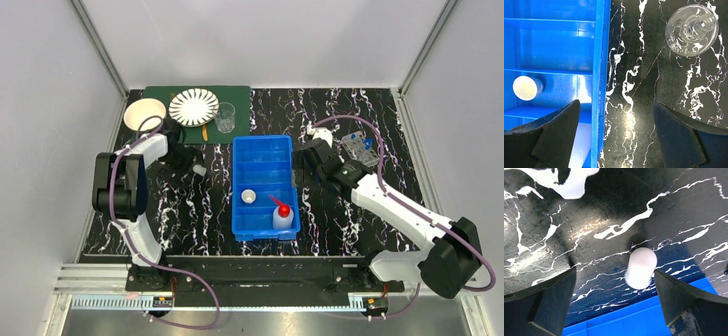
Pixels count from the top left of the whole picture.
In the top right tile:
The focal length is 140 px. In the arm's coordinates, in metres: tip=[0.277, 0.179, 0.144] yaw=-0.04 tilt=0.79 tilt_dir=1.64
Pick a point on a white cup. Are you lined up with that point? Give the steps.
White cup: at (525, 87)
Spot straight below the gripper: (623, 89)
Offset right in the image: about -0.178 m
Offset up in the image: about 0.009 m
Image right, in the arm's axes = (cos(yaw), sin(yaw)) = (cos(-0.04), sin(-0.04)) = (0.999, -0.040)
Image up, in the arm's axes = (-sin(yaw), cos(yaw)) = (0.040, 0.999)
Move = offset right * image right + offset up * image up = -0.178 * (0.999, -0.040) + 0.009 * (0.040, 0.999) = (-0.177, 0.016) m
New position = tip + move = (0.277, 0.179) + (-0.177, 0.016) = (0.100, 0.195) m
Length of the move = sqrt((-0.177)^2 + 0.016^2) = 0.178 m
Lined up (within 0.02 m)? 0.178 >= 0.02, so no
